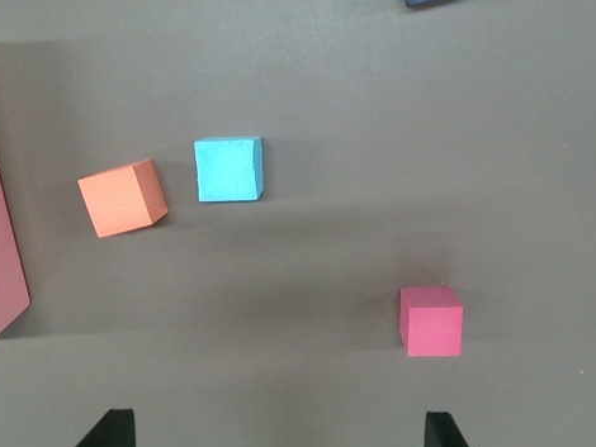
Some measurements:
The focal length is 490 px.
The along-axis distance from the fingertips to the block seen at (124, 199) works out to 337 mm.
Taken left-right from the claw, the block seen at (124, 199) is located 180 mm to the left.
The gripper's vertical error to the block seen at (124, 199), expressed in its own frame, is 71 mm up.
